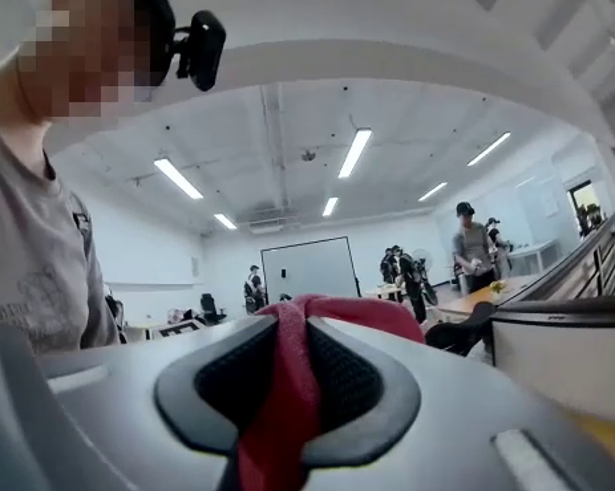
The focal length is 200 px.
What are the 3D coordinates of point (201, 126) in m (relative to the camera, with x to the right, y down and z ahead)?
(-1.545, -1.709, 2.390)

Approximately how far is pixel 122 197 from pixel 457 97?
6.689 meters

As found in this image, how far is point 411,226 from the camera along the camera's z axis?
18.456 feet

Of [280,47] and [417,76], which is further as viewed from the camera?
[417,76]

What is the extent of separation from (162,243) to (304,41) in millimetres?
5169

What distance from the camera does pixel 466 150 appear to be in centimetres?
425.3

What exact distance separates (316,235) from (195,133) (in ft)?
13.480

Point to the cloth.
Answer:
[278,421]

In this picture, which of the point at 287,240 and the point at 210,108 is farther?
the point at 287,240

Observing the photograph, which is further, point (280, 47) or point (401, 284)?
point (401, 284)

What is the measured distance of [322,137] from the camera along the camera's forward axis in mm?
3371

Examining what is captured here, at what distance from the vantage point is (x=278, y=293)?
2.643 meters

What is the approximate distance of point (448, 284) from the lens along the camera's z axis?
5.248 meters

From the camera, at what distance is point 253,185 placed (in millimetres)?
4379

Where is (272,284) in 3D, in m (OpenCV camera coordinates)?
(-0.459, 0.531, 2.664)

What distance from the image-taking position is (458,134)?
366.6 cm

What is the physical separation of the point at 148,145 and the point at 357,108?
11.351 feet

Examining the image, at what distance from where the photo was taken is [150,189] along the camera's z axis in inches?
134.87
